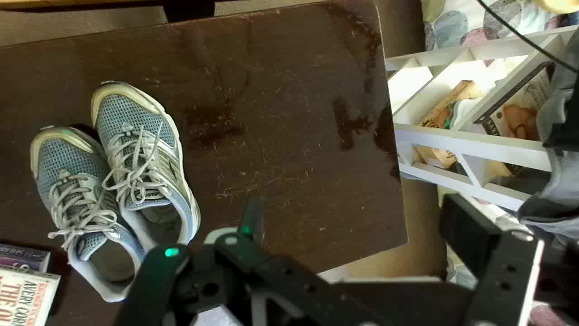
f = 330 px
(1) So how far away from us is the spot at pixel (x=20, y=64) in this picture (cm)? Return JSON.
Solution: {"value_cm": 47.6}
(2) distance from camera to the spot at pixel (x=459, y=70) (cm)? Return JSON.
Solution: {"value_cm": 95.9}
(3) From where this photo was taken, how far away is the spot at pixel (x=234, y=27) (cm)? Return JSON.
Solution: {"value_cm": 54.0}
